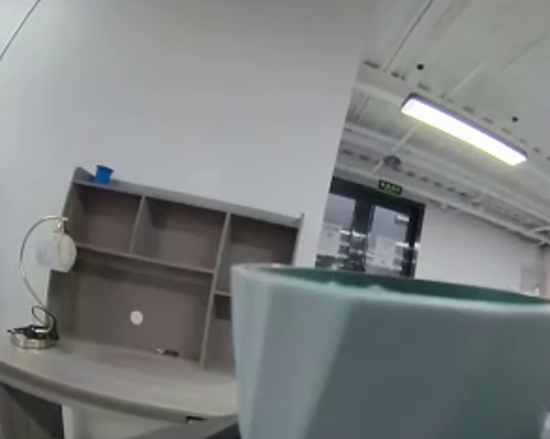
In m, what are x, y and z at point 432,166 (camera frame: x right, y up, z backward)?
(1.720, 0.677, -2.893)

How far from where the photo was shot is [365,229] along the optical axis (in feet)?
11.897

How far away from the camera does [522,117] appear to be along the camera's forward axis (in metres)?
1.854

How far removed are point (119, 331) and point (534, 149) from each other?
3.519m

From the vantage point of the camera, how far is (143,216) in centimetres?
105.2

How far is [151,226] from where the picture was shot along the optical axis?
113.0 centimetres

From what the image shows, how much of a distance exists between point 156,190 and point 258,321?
1.089 metres

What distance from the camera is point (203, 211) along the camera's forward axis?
1121 mm

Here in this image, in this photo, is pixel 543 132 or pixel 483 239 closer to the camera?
pixel 543 132

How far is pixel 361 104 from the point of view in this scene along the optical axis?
2.525 metres

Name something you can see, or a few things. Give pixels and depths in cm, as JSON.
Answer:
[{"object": "cup", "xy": [389, 438], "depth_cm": 4.2}]

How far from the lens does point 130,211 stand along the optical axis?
3.808 feet

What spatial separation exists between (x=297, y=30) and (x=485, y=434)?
5.498 ft

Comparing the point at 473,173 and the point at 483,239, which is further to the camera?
the point at 483,239

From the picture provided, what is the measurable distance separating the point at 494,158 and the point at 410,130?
103.4 cm

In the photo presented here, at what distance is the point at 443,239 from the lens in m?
3.550

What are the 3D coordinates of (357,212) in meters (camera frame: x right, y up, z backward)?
(1.067, 0.108, -3.663)

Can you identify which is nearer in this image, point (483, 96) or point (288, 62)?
point (288, 62)
